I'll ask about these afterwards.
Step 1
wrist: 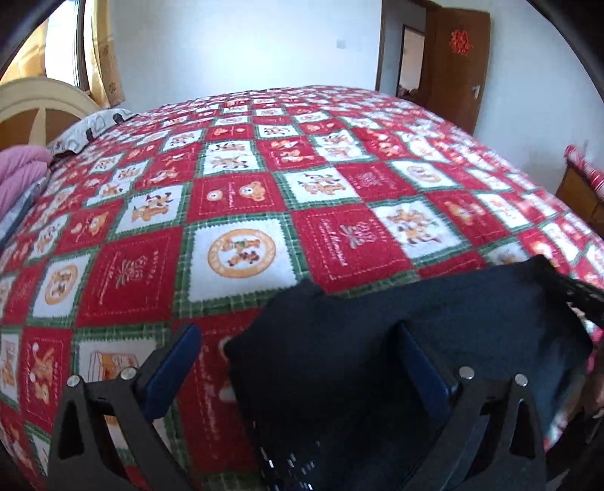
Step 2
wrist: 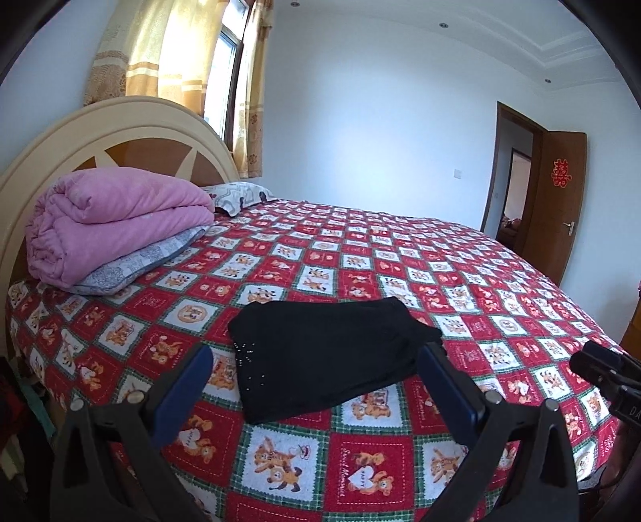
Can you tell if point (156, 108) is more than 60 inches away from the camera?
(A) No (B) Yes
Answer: A
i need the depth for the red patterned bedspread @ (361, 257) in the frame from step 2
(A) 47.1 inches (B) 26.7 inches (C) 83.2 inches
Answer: B
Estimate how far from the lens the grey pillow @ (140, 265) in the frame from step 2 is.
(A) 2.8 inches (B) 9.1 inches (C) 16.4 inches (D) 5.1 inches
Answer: C
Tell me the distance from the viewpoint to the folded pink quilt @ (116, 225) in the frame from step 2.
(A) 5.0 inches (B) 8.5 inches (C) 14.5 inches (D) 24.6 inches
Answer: C
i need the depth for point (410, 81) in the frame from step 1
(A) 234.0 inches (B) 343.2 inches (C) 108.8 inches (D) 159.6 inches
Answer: C
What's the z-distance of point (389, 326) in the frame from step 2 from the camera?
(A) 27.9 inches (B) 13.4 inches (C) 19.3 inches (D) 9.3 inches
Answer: B
